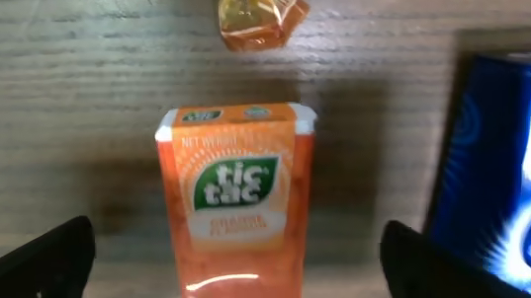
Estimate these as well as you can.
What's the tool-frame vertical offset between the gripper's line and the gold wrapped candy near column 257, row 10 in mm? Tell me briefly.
About 65 millimeters up.
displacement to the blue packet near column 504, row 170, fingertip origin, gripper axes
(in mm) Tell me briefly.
Shift 71 millimeters right, 27 millimeters up and 1 millimeter back.
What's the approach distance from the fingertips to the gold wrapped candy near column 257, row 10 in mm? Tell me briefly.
Around 10 millimeters to go.
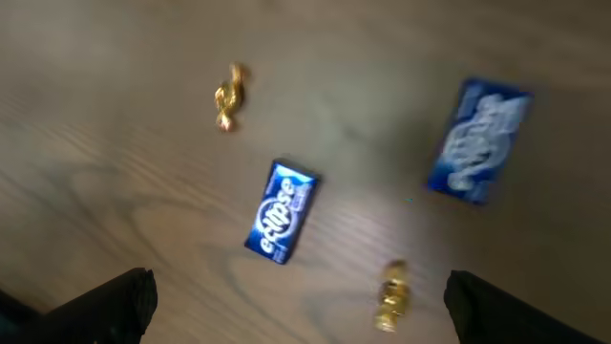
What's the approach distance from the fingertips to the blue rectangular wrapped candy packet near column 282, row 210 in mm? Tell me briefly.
Around 153 millimeters to go.
